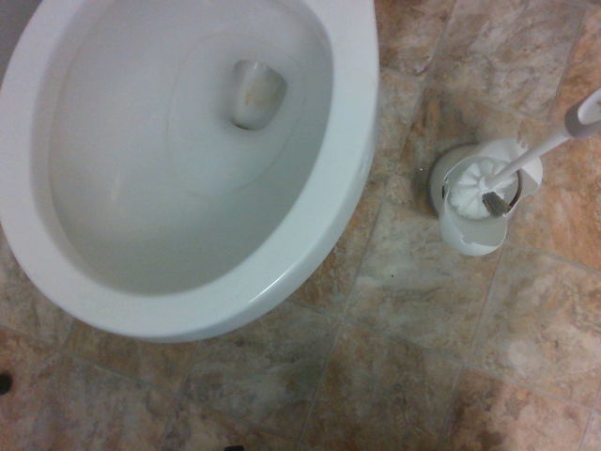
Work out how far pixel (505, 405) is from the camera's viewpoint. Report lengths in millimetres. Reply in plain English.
I'd say 877 mm.
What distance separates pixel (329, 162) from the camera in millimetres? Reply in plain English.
Roughly 518 mm.
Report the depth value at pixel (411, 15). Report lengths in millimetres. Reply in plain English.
Its depth is about 913 mm.
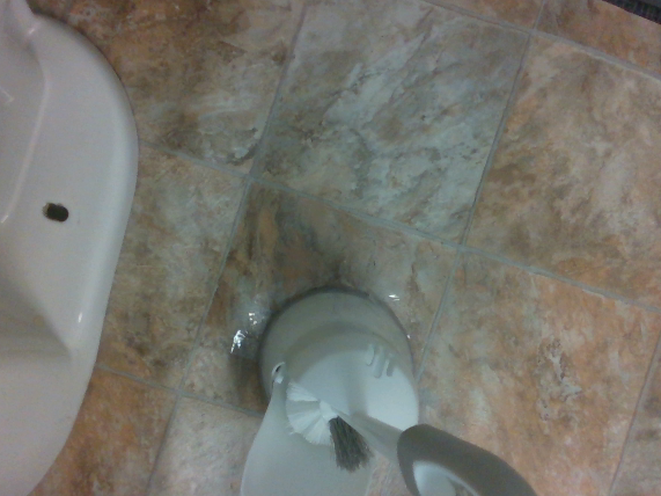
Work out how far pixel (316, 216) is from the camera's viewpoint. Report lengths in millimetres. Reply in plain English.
I'd say 636 mm.
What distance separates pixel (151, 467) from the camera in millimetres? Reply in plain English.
Roughly 633 mm.
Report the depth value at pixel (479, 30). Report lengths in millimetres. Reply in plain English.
Its depth is about 641 mm.
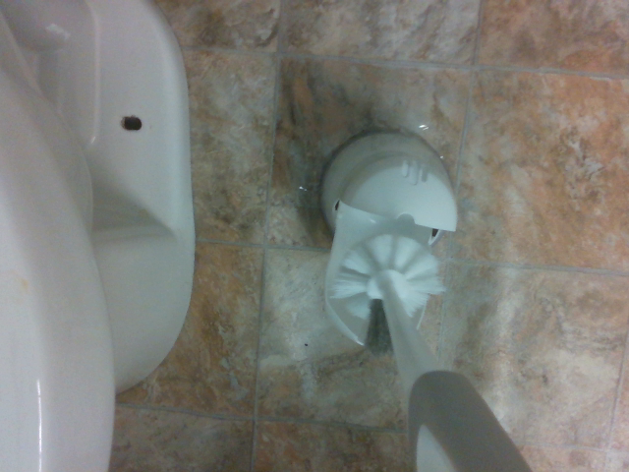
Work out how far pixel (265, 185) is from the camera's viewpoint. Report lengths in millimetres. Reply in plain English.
I'd say 638 mm.
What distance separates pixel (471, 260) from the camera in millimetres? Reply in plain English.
Roughly 652 mm.
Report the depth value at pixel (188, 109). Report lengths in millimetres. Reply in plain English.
Its depth is about 627 mm.
